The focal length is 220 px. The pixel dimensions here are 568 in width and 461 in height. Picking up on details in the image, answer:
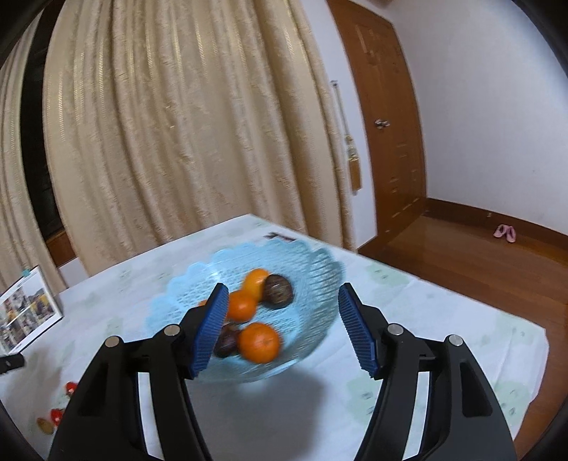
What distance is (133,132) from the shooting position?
1.653 ft

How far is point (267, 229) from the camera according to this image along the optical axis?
496 mm

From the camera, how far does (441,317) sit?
0.549 feet

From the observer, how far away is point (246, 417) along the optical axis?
0.128 metres

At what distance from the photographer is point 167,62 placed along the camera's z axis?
0.483 metres

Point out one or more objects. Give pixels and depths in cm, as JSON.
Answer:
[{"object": "dark fruit", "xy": [278, 290], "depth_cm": 23.9}, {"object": "basket", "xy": [312, 270], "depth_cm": 25.4}, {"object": "wooden door", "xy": [387, 124], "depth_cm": 128.2}]

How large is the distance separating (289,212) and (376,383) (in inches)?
32.31

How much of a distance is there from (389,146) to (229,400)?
172.1 cm

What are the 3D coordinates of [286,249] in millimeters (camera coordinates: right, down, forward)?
(6, 22, 288)

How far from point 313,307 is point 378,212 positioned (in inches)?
56.44

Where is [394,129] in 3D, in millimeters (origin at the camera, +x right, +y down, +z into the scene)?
(884, -806, 1416)

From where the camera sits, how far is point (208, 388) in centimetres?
15.8

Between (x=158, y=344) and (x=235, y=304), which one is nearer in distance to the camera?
(x=158, y=344)

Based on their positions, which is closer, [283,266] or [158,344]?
[158,344]

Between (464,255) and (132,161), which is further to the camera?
(464,255)

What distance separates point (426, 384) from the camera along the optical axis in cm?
11.3

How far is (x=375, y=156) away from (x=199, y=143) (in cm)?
113.9

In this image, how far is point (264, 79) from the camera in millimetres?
704
